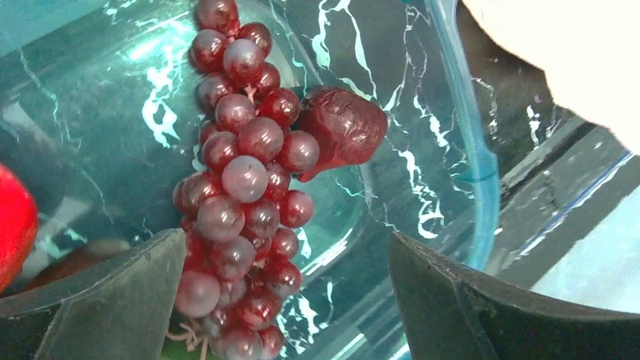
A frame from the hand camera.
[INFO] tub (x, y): (471, 162)
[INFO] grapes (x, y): (241, 203)
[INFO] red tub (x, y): Red tub not visible.
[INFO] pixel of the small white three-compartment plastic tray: Not in view.
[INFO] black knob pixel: Not visible.
